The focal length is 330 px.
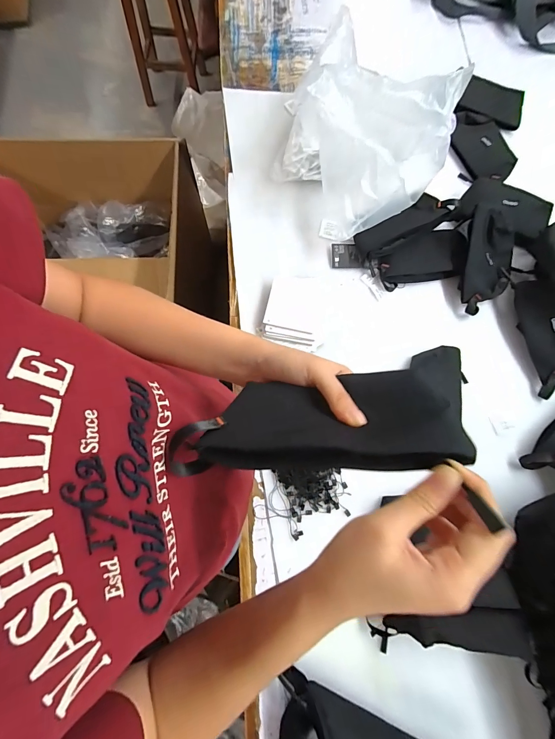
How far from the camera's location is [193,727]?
24.9 centimetres

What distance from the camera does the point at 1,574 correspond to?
15.9 centimetres

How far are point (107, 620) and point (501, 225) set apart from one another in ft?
2.609

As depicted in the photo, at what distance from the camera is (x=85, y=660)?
174 millimetres

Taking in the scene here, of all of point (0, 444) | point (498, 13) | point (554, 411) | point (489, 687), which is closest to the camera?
point (0, 444)

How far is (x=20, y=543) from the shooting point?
0.545 ft

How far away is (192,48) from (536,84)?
1.549m

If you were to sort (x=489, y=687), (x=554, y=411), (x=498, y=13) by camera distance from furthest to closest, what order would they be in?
(x=498, y=13), (x=554, y=411), (x=489, y=687)

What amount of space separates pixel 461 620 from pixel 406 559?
0.403 metres

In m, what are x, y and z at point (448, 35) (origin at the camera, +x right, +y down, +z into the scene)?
(0.470, -0.920, 0.915)

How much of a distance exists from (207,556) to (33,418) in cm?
20.2

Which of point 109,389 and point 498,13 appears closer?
point 109,389

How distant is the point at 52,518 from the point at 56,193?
122.5 centimetres

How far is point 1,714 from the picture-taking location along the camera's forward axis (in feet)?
0.480

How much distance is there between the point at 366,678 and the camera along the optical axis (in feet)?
1.515

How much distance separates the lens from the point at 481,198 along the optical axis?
64.0 cm

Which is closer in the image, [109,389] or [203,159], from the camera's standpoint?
[109,389]

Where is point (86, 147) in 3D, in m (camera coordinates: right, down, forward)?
(-0.522, -0.608, 0.906)

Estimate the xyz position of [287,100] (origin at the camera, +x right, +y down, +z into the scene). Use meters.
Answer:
(0.022, -0.600, 0.740)

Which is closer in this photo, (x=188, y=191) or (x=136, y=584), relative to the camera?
(x=136, y=584)

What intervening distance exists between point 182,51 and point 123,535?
226.0cm

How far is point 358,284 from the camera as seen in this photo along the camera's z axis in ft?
2.120

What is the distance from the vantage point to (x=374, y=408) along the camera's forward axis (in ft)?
0.846
